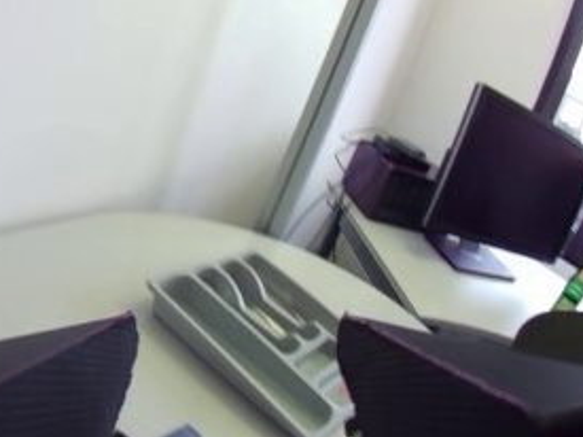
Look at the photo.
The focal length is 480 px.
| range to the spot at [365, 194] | 1.56 meters |
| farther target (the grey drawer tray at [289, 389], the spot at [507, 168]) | the spot at [507, 168] |
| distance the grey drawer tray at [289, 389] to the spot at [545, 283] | 1.45 meters |
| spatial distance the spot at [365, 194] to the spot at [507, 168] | 0.47 meters |
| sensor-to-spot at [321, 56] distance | 1.45 meters |
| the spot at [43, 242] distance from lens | 0.78 meters |
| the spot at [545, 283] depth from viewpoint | 1.72 meters |
